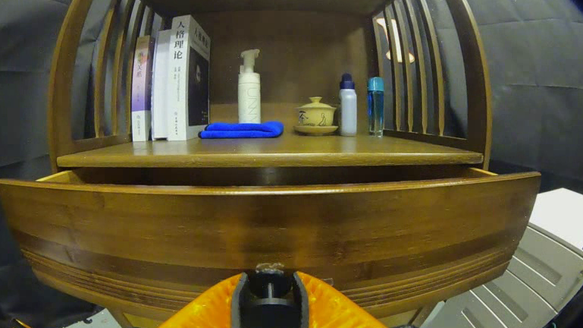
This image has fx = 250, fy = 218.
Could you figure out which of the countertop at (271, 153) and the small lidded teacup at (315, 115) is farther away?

I'd go with the small lidded teacup.

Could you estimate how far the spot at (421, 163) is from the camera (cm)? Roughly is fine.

Somewhere near 23 cm.

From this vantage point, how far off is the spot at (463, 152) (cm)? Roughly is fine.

Estimated at 25 cm.

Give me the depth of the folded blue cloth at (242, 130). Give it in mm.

416 mm from the camera.

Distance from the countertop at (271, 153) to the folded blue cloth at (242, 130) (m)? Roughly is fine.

Best guess: 0.21 m.

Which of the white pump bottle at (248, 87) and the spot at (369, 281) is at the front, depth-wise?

The spot at (369, 281) is in front.

